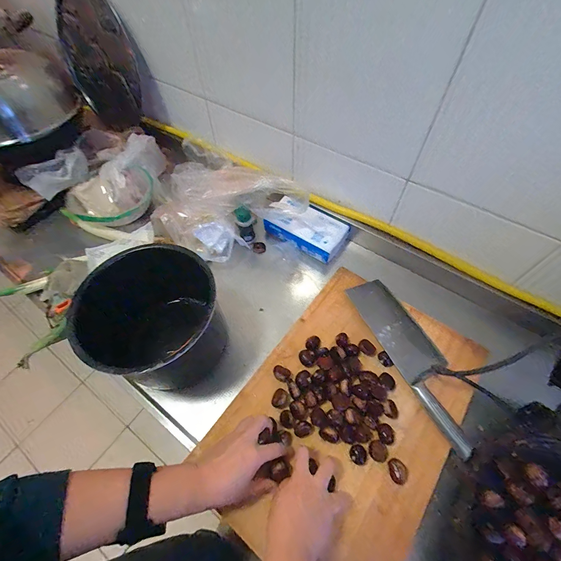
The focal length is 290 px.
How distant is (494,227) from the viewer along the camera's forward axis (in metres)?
0.53

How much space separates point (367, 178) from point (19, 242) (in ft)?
2.74

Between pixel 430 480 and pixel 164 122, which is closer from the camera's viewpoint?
pixel 430 480

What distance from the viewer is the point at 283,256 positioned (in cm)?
67.3

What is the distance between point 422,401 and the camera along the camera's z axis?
0.48 m

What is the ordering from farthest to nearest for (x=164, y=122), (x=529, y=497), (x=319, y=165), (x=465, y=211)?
(x=164, y=122)
(x=319, y=165)
(x=465, y=211)
(x=529, y=497)

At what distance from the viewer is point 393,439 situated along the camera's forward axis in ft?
1.49

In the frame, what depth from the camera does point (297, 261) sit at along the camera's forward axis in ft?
2.21

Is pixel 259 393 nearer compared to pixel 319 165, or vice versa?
pixel 259 393

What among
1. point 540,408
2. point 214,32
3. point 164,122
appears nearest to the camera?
point 540,408

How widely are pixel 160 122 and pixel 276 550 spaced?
3.291 ft

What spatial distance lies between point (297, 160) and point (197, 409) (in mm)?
593

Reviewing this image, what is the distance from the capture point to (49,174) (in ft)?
2.20

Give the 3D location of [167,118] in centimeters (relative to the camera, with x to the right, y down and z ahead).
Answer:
(-33.0, -47.2, 85.7)

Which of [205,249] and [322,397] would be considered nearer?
[322,397]

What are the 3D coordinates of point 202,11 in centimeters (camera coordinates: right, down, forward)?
(-16.3, -56.6, 62.0)

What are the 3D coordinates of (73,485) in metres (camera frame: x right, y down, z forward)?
(-0.220, 0.218, 0.313)

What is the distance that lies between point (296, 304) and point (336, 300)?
0.303 feet

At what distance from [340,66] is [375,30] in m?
0.09

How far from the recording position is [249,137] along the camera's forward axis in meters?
0.80

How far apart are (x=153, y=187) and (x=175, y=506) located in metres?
0.66

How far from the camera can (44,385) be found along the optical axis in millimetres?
1428

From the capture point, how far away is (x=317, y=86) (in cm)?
59.1
